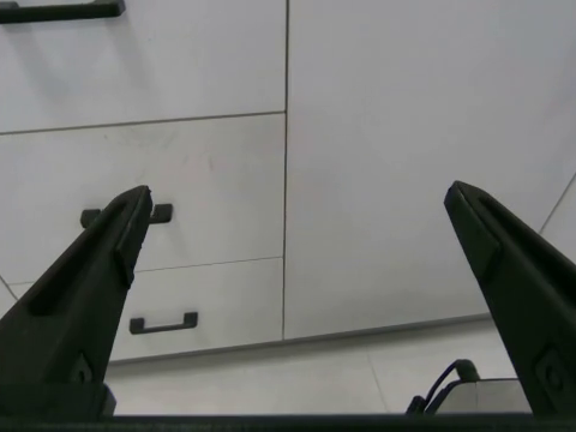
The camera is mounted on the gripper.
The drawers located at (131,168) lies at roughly 42.0 centimeters from the camera.
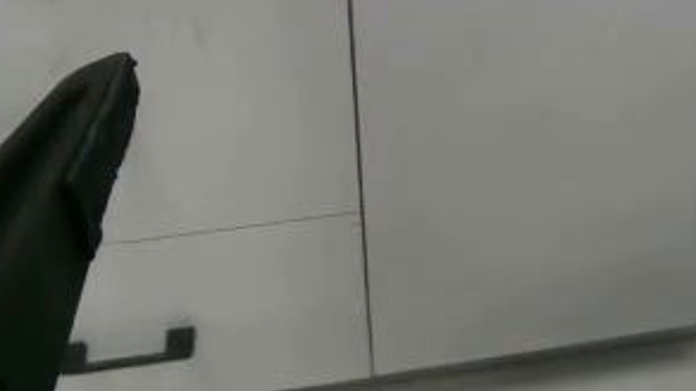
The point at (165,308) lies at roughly 58.7 centimeters from the camera.
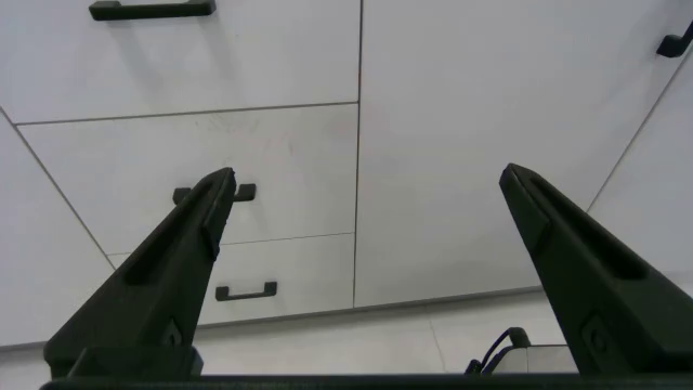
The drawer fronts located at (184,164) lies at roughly 43.6 centimeters from the camera.
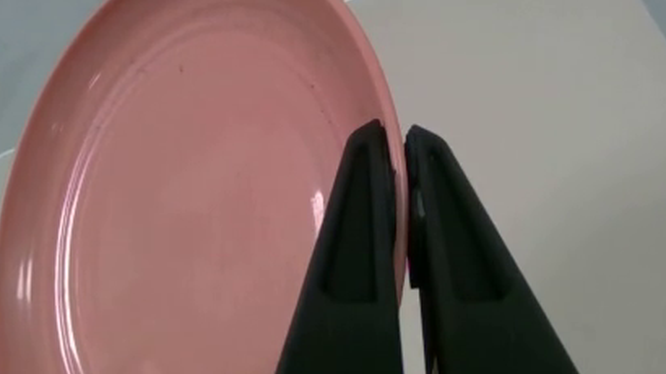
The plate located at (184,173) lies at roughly 18.0 centimeters from the camera.
